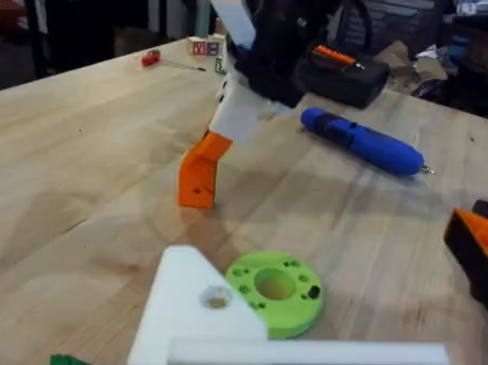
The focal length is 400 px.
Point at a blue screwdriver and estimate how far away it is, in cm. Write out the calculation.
Pixel: (383, 151)
Endpoints: (300, 116), (433, 173)
Size in pixels = sqrt((433 - 300)**2 + (173 - 116)**2) = 145 px
Real size ~ 23.2 cm
Distance = focal length * real size / size in pixels = 400 * 23.2 / 145 = 64.0 cm
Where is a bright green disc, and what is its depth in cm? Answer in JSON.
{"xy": [271, 278], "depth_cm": 37.7}
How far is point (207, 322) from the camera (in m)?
0.102
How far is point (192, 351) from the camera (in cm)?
9.1
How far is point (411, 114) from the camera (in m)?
0.828
